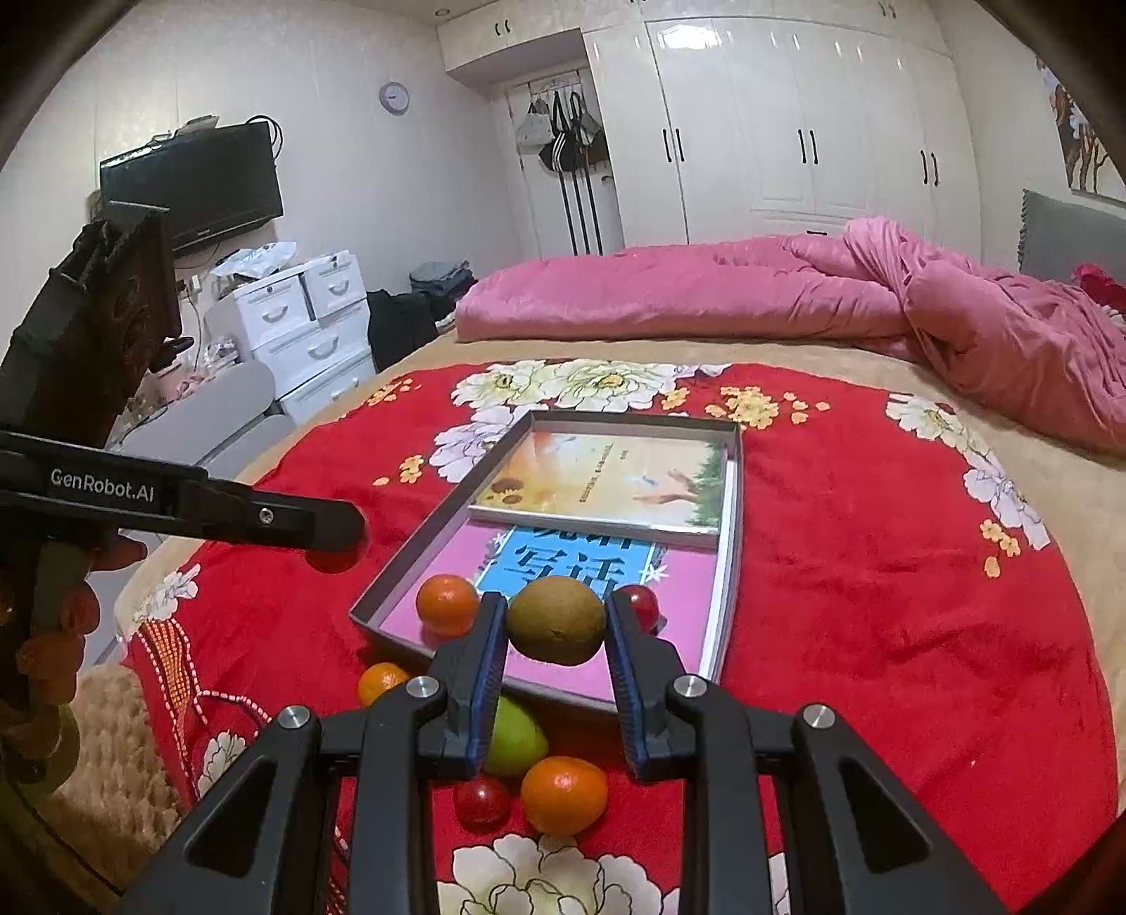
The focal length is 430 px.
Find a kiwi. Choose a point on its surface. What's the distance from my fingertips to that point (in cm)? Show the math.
Where the fingertips would meet: at (562, 611), depth ≈ 12.9 cm
Kiwi: at (558, 620), depth ≈ 10.5 cm
Ahead = object depth - fingertip depth = 10.5 - 12.9 = -2.4 cm
Right of the fingertips ≈ -0.1 cm
Down from the fingertips ≈ -0.4 cm
Total distance = √(ahead² + right² + down²) = √((-2.4)² + (-0.1)² + (-0.4)²) = 2.4 cm
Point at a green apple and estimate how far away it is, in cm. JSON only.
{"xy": [518, 740], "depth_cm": 18.2}
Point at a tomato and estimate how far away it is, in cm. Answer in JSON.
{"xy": [331, 560], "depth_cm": 14.6}
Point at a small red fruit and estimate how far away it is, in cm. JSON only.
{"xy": [483, 799], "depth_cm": 16.8}
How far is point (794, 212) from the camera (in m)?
1.831
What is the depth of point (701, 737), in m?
0.064
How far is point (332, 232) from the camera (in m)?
1.590
